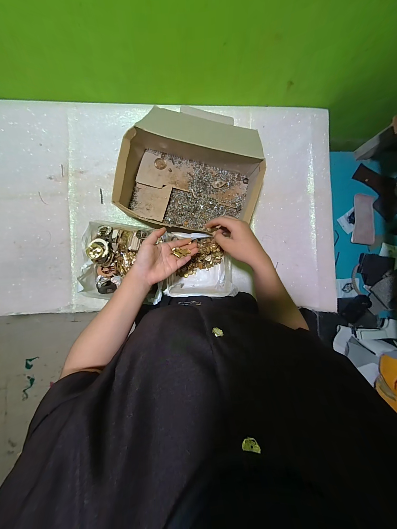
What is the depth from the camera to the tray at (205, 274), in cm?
50.8
